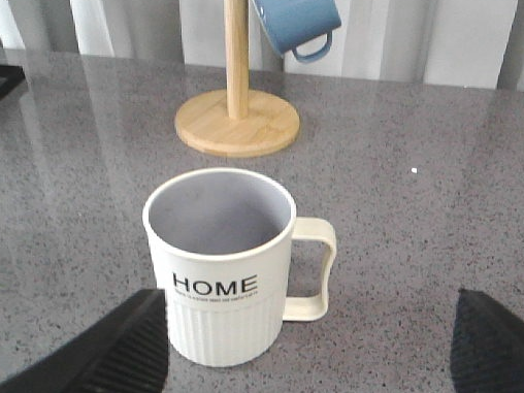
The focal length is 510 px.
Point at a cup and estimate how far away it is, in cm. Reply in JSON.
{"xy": [221, 225], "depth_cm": 33.6}
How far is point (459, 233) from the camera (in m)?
0.433
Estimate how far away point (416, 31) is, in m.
0.658
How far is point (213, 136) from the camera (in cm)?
50.7
